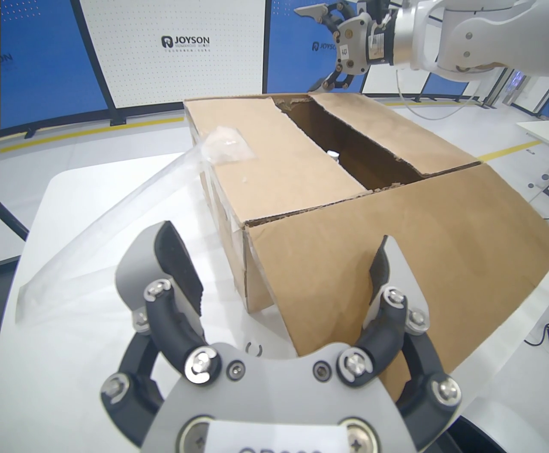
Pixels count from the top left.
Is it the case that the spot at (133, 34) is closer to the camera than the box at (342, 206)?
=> No
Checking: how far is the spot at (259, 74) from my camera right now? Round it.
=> It's roughly 212 cm from the lens.
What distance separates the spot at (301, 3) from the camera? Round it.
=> Approximately 181 cm.
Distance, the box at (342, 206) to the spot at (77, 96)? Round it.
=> Somewhere around 250 cm.
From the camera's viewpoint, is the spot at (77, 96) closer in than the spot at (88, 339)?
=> No
